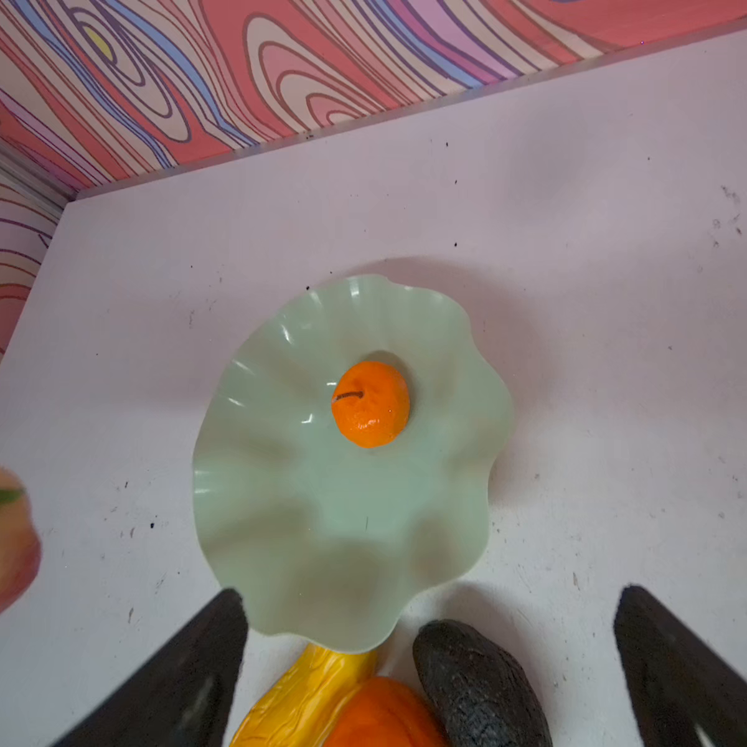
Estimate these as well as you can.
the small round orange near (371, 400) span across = 6 centimetres
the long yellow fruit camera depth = 25 centimetres
